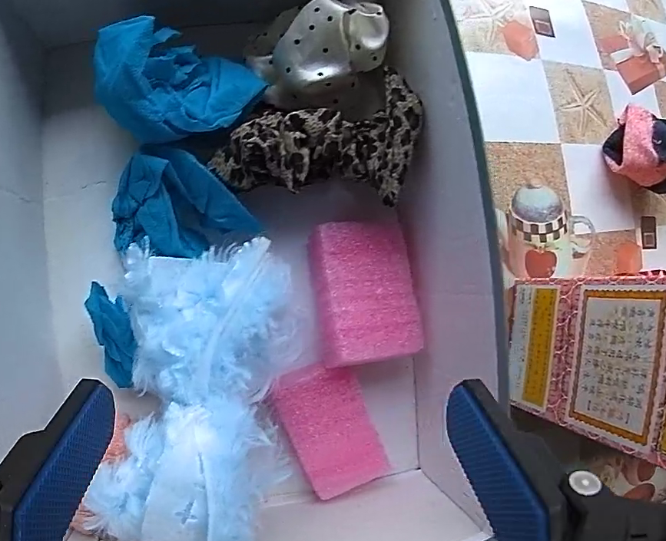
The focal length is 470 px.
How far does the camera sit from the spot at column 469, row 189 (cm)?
Approx. 18.3 centimetres.
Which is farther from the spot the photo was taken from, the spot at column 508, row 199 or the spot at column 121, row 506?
The spot at column 508, row 199.
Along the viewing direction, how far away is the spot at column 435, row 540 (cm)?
Approx. 18.5 centimetres.
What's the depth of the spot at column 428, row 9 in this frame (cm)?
Approx. 18.7 centimetres.
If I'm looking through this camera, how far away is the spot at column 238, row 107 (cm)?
Approx. 20.5 centimetres.
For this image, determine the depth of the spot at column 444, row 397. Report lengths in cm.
Approx. 22.8 centimetres.
